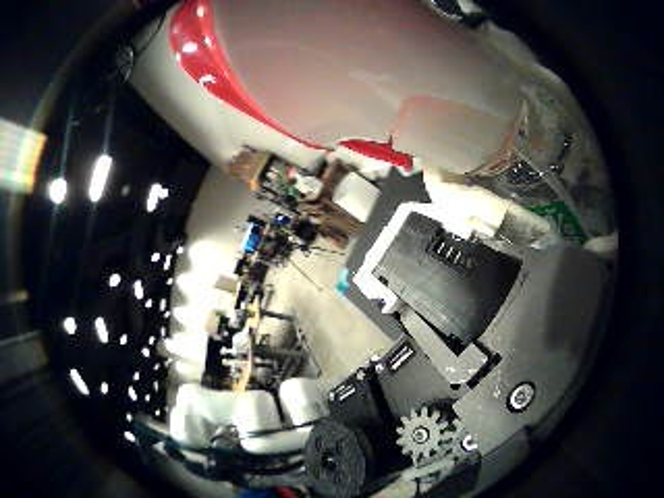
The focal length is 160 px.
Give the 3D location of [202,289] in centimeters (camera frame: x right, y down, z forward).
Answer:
(-469.9, 161.8, 468.9)

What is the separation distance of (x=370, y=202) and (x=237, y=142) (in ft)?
7.442

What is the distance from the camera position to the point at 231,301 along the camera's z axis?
505.4 cm

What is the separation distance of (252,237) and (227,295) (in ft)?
8.357

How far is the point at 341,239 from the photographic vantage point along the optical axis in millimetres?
2140

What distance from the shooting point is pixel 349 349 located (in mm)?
1379

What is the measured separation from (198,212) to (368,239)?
21.506ft

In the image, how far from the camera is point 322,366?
155.8 centimetres

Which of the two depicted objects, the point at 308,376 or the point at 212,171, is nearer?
the point at 308,376

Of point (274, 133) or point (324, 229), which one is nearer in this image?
point (274, 133)

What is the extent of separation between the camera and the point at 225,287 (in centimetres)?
460.1

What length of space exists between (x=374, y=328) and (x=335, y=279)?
926mm

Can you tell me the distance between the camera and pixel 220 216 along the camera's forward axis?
197.86 inches

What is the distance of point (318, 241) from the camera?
306.7cm

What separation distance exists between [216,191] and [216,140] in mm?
3540

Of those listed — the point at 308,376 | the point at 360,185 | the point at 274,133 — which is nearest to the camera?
the point at 360,185

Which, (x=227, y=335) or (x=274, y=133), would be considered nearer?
(x=274, y=133)

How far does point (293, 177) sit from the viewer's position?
1.233m

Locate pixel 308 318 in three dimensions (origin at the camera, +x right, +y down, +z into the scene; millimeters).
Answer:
(-322, 1094, 2227)

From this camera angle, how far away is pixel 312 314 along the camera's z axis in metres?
2.197

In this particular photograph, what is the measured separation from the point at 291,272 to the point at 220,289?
3014mm

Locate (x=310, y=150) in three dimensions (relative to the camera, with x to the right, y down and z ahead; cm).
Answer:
(-20.0, -98.2, 146.5)

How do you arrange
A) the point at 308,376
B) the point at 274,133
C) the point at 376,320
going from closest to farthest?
the point at 376,320
the point at 274,133
the point at 308,376
